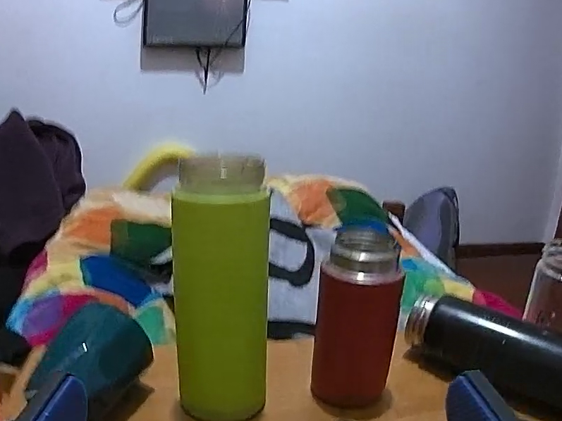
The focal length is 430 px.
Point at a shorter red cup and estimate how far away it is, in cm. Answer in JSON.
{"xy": [356, 322], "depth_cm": 28.1}
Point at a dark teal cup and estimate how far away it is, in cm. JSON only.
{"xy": [95, 357], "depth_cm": 26.1}
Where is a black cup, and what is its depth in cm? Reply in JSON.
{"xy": [522, 361], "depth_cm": 29.1}
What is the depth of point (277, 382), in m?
0.337
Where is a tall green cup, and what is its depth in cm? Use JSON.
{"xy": [222, 291], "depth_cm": 25.6}
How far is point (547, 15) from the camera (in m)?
1.725
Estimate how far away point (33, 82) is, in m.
1.474
